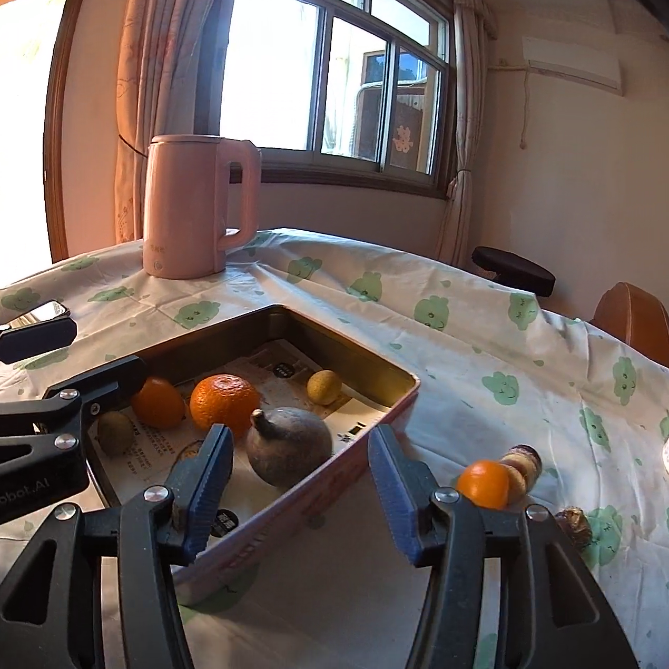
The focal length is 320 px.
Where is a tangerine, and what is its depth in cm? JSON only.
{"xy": [223, 399], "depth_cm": 19.1}
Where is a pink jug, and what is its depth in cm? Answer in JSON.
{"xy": [188, 239], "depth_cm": 42.4}
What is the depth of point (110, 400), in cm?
11.5
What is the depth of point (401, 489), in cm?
7.8
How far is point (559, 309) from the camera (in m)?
1.753
